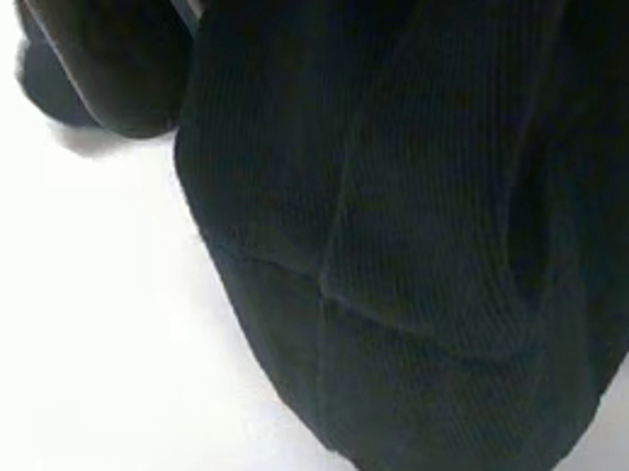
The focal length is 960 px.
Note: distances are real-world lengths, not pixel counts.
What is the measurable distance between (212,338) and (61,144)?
4.78 inches

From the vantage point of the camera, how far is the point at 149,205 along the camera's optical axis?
12.61 inches

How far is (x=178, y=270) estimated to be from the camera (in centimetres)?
30.0

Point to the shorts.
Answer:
(588, 137)

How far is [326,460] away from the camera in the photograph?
0.803 feet

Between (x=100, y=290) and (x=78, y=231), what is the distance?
0.029 meters

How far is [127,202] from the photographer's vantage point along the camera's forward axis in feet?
1.072

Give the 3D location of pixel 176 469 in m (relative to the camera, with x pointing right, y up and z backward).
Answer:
(-0.036, -0.062, -0.268)

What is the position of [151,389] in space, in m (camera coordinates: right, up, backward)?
(-0.046, -0.043, -0.285)

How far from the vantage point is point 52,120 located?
0.370m

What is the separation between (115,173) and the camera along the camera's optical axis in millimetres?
337

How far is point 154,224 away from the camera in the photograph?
1.034ft

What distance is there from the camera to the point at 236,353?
27.4 cm
